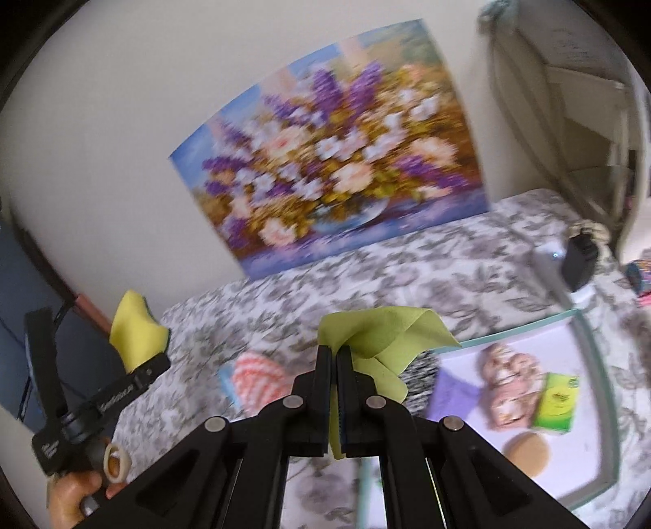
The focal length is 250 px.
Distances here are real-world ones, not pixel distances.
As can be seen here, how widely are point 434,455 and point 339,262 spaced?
471 millimetres

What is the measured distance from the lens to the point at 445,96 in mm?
299

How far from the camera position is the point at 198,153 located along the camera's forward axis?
1.421 feet

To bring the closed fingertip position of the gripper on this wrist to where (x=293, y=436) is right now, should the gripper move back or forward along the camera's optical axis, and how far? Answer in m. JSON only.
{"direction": "back", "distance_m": 0.061}

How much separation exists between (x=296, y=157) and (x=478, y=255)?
0.37 m

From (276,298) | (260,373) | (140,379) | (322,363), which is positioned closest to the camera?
(322,363)

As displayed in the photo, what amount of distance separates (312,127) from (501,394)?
1.592ft

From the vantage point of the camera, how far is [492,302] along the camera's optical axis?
0.987ft

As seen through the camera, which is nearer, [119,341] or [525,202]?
[119,341]

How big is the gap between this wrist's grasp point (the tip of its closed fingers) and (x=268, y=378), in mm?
262

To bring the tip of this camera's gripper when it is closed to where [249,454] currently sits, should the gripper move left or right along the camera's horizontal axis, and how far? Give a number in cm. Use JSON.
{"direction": "left", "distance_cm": 2.3}

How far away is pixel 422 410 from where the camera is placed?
229mm

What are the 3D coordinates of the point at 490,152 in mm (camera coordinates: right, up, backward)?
(327, 272, -376)

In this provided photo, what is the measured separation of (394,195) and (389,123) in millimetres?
140

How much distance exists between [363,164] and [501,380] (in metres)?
0.40

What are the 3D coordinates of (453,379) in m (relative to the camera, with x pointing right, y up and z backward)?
(0.139, -0.104, -0.242)

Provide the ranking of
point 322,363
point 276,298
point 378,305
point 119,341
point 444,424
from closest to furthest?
1. point 444,424
2. point 322,363
3. point 119,341
4. point 378,305
5. point 276,298

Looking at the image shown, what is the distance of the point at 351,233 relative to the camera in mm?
508

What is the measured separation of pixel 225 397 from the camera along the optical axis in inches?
16.11

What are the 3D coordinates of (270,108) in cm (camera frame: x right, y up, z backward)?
(-10.9, 32.6, -36.4)

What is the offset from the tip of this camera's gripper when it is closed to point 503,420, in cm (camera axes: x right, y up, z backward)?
(17.9, -10.2, -5.5)

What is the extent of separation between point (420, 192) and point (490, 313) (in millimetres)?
256

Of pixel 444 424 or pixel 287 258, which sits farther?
pixel 287 258

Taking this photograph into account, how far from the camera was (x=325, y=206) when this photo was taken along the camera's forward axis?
0.48m

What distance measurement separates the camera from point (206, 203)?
1.683ft

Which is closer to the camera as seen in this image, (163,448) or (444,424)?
(444,424)

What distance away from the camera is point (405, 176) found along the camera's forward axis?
1.348ft
